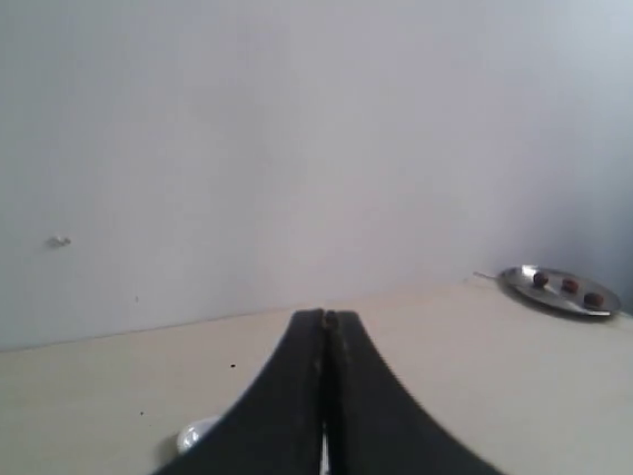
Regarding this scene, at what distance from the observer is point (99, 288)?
654 mm

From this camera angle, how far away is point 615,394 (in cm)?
69.5

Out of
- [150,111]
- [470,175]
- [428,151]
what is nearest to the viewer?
[150,111]

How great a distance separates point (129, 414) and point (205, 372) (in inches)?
4.00

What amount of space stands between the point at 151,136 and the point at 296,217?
8.82 inches

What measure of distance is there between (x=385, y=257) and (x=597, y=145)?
482mm

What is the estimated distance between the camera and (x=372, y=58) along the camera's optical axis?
0.715 metres

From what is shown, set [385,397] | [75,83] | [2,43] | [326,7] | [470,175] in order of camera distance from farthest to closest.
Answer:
[470,175] > [326,7] > [75,83] > [2,43] > [385,397]

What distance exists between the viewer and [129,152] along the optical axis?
0.614m

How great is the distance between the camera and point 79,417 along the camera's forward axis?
21.24 inches

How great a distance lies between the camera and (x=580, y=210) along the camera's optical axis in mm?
1048

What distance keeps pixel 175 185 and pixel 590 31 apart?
71.7cm

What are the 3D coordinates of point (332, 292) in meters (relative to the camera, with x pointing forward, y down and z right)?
(0.829, 0.082, 0.024)

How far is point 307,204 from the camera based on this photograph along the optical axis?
751 millimetres

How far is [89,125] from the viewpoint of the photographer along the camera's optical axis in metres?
0.584

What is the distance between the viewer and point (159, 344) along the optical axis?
67.5 cm

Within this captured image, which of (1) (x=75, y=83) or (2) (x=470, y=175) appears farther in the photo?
(2) (x=470, y=175)

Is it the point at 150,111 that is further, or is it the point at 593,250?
the point at 593,250

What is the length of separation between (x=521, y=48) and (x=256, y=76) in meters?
0.439

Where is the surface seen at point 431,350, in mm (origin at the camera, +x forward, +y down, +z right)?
(740, 151, 153)

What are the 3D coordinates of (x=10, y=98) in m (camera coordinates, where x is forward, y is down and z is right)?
(0.542, -0.137, -0.301)

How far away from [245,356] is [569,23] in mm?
712

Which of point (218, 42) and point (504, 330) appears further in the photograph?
point (504, 330)
